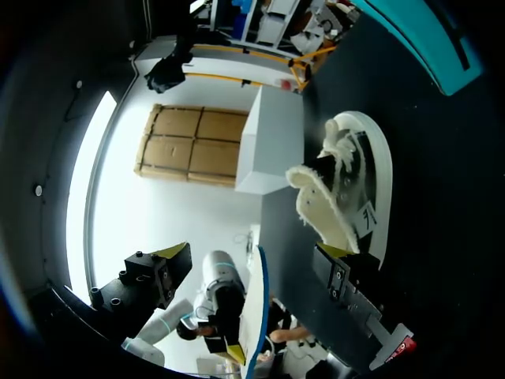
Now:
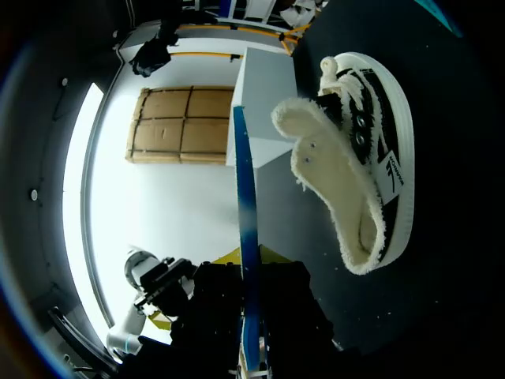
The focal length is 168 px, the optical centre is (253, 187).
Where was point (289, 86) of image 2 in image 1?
[297, 125]
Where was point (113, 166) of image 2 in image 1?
[121, 176]
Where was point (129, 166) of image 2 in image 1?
[136, 178]
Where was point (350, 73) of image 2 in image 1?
[347, 137]
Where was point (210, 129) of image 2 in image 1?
[219, 151]
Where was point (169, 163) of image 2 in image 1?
[176, 180]
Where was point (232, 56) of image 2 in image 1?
[243, 81]
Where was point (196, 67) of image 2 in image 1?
[208, 88]
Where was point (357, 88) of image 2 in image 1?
[350, 152]
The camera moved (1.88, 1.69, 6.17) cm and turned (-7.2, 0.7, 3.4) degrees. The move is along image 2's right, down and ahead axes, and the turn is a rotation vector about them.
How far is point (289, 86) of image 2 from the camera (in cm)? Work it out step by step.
Same point in image 1: (297, 125)
Lens distortion: too large to triangulate
Depth ≈ 36.8 cm
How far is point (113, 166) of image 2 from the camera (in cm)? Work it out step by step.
Same point in image 1: (121, 176)
Lens distortion: too large to triangulate
Depth ≈ 131.7 cm
